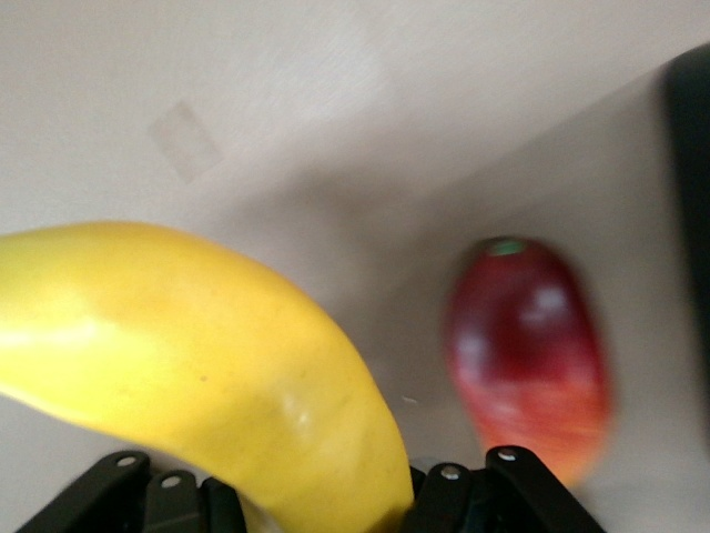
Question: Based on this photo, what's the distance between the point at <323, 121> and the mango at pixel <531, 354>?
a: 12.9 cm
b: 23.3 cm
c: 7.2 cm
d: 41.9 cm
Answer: a

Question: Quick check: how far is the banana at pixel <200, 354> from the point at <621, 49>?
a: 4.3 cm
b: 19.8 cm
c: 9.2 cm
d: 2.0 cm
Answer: b

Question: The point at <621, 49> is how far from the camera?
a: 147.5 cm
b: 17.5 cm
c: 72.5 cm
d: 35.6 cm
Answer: b

